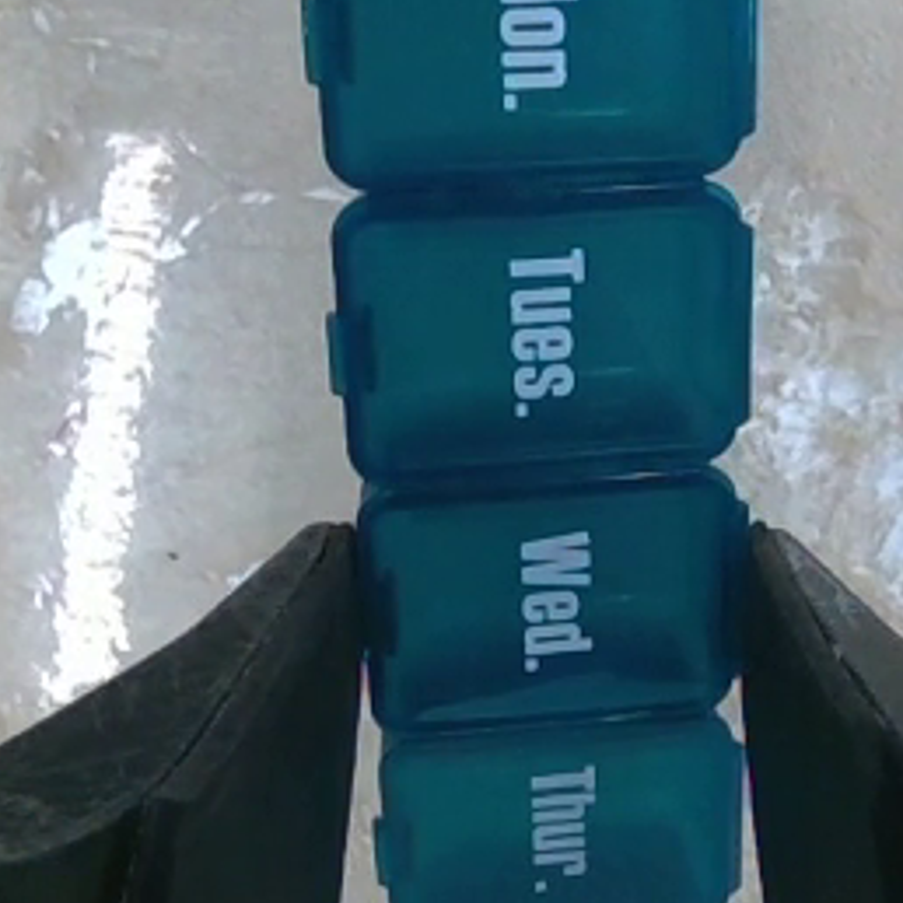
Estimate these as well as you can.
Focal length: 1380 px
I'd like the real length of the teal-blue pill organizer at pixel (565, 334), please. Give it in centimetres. 4.0
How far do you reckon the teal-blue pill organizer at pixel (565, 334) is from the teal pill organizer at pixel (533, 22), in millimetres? 29
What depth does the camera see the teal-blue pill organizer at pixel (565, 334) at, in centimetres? 13.0
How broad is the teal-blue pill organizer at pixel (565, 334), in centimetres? 2.5
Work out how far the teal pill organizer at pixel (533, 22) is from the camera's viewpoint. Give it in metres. 0.121
